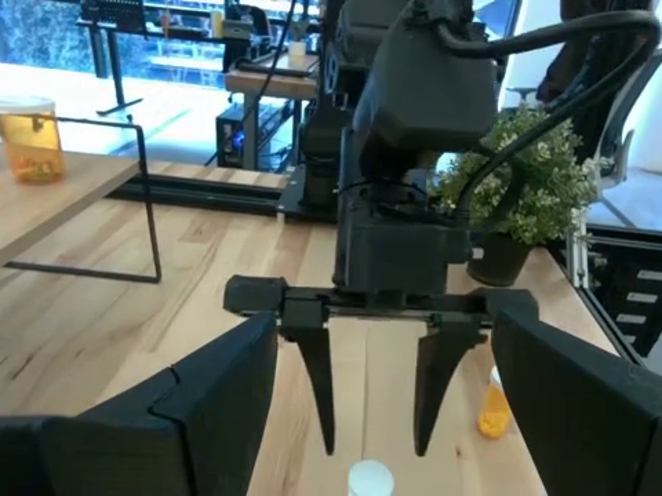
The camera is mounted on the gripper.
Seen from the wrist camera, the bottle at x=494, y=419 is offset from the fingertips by 11.3cm to the right.
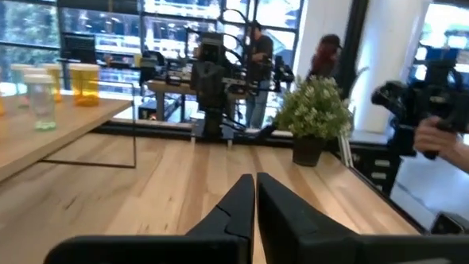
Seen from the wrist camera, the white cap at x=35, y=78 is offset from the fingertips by 23.0cm to the left.
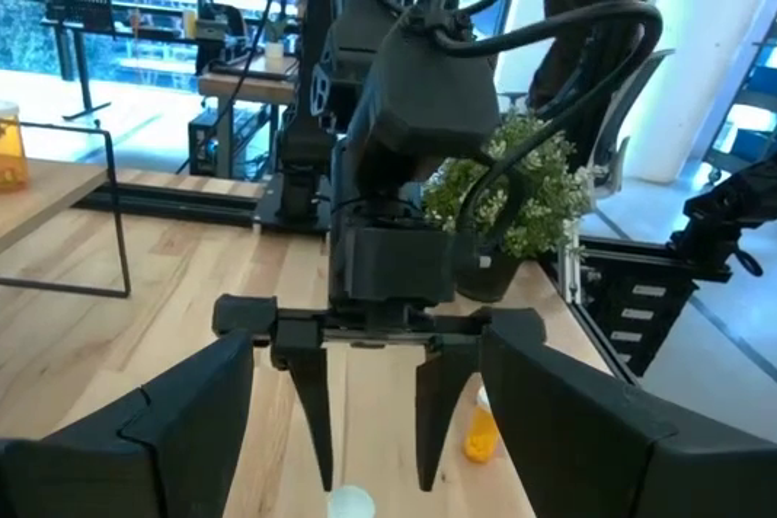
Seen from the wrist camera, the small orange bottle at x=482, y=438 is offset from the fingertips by 11.3cm to the right.
